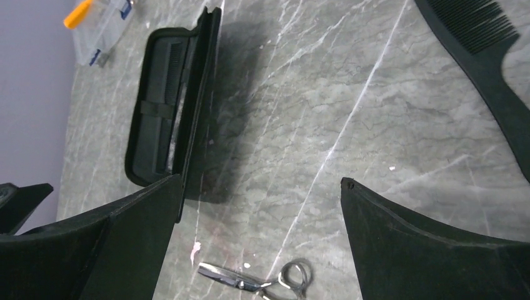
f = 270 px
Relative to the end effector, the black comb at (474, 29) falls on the right.
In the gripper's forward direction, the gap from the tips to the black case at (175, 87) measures 21.1 centimeters.
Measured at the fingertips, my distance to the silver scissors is 19.2 centimeters.
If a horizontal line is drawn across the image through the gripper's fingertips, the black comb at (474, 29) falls above it.
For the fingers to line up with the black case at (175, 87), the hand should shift 12.0 centimeters left.
